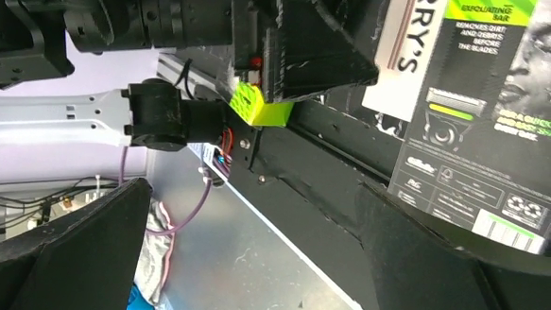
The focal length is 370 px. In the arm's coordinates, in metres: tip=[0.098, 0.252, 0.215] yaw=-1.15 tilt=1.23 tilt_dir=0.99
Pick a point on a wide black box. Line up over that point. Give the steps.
Wide black box: at (485, 102)
Where the gripper would land: (449, 179)
Error right in the image: about 0.022 m
Error up in the image: about 0.045 m
Image right, in the arm's axes = (cos(yaw), sin(yaw)) = (cos(-1.15), sin(-1.15)) = (0.408, -0.913)
Image up, in the arm's axes = (-sin(yaw), cos(yaw)) = (0.913, 0.408)
Move = error right * image right + error up * image up = 0.022 * (0.408, -0.913) + 0.045 * (0.913, 0.408) = (0.050, -0.002) m
New position = tip + move = (0.098, 0.252) + (0.050, -0.002) = (0.148, 0.250) m
Length of the move = sqrt(0.050^2 + (-0.002)^2) = 0.050 m
Already lined up (within 0.02 m)? 0.050 >= 0.02, so no
